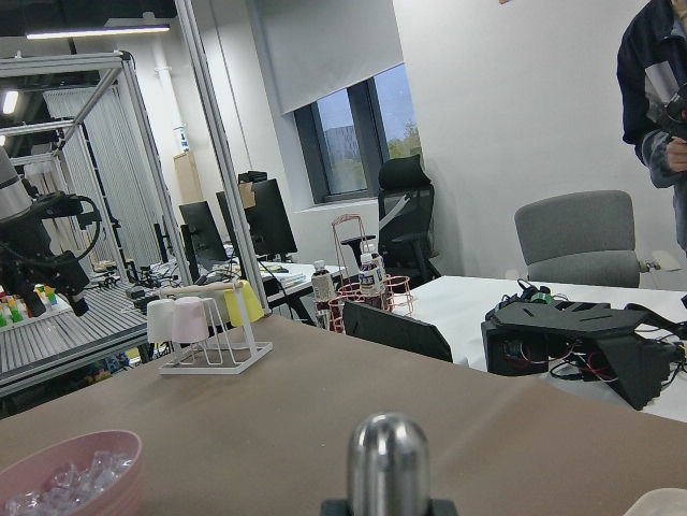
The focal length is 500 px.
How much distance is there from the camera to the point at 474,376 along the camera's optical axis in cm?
76.7

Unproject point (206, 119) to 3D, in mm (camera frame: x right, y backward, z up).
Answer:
(-352, -1263, 347)

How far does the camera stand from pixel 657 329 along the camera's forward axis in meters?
0.937

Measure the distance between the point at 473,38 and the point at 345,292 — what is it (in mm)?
1971

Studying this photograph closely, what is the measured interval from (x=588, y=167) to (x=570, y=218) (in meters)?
0.564

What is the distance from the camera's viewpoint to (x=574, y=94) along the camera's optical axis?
2.386m

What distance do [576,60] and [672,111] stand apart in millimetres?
1474

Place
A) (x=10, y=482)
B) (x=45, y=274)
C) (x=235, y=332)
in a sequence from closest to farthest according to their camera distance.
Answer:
(x=10, y=482) < (x=45, y=274) < (x=235, y=332)

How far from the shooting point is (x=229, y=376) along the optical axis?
1.002 meters

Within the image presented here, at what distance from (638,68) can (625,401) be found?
0.913 metres

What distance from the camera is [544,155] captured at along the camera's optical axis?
102.30 inches

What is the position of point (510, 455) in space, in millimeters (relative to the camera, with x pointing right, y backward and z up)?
(189, -565, -227)

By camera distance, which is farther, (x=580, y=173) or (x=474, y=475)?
(x=580, y=173)

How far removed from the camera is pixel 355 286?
144.5 cm

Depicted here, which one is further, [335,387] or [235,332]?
[235,332]

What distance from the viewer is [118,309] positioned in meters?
2.147

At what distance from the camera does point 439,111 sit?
304.9 cm

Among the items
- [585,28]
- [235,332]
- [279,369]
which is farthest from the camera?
[585,28]

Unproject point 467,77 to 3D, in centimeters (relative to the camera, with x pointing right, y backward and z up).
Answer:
(69.7, -282.0, 101.3)

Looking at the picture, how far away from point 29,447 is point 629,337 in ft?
3.373

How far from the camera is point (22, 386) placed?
1.530 metres

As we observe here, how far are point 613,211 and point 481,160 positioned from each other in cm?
104.6

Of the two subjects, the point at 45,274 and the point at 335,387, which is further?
the point at 335,387
